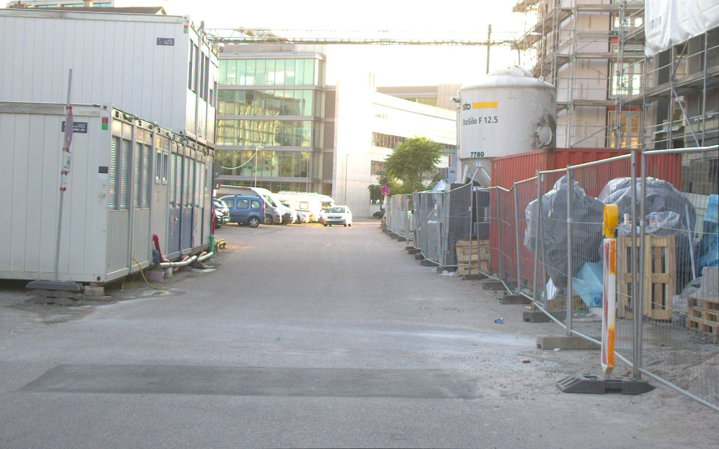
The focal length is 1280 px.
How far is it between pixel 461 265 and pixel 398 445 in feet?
72.4

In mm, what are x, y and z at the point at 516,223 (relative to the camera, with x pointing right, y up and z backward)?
(2858, -55, -23023)

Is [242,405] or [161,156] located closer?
[242,405]

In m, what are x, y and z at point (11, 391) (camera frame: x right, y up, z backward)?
(-2.79, -1.38, -10.37)

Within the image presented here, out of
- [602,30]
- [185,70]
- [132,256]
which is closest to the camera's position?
[132,256]

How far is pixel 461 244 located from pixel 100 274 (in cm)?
1227

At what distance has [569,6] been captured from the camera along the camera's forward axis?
5432cm

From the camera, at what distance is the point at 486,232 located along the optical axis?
1220 inches

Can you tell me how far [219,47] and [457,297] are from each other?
14310mm

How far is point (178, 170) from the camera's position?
27191 millimetres

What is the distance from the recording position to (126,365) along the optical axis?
40.0 feet

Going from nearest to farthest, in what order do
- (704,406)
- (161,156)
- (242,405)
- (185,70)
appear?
(704,406) < (242,405) < (161,156) < (185,70)

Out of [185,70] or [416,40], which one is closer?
[185,70]

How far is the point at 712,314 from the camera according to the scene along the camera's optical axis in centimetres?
1658

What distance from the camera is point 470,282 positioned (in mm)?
27001

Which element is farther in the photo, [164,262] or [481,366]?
[164,262]

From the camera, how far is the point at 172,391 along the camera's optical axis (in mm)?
10376

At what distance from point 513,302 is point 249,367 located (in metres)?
9.33

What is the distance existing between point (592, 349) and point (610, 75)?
4271cm

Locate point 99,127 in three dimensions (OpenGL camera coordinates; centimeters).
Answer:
(-406, 145, -2023)

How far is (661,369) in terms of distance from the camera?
12334 millimetres

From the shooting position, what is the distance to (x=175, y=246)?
27278mm

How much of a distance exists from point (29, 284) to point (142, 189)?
8.36 ft
